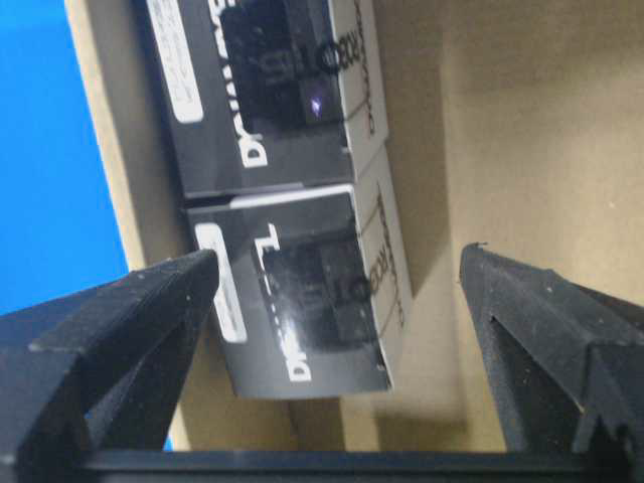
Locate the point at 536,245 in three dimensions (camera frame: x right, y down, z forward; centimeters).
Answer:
(6.9, -0.2, 20.6)

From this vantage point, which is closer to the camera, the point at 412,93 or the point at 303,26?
the point at 303,26

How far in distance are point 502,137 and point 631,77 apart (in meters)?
0.038

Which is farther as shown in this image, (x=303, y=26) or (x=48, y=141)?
(x=48, y=141)

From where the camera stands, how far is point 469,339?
8.83 inches

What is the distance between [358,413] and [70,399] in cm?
17.2

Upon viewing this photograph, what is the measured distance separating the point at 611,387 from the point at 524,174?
127 mm

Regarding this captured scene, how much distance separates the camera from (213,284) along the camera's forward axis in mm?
155

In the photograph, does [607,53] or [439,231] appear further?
[439,231]

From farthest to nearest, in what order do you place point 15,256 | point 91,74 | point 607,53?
point 15,256 → point 607,53 → point 91,74

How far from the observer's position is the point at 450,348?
227 mm

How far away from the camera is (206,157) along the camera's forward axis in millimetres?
174

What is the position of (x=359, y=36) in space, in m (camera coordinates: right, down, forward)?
(0.012, -0.059, 0.180)

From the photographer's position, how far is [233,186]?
0.570 feet

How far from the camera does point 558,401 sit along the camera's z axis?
0.120m

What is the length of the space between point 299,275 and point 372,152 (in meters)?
0.042

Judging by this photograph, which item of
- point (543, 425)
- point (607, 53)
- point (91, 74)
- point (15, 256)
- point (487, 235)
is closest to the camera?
point (543, 425)

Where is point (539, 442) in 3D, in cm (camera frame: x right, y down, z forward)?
(3.9, 3.4, 11.5)

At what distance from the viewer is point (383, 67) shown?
7.85 inches

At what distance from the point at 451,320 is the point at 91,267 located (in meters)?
0.138

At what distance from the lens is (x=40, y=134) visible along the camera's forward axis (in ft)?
0.776

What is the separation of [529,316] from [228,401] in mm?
120

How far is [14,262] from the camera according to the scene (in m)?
0.262
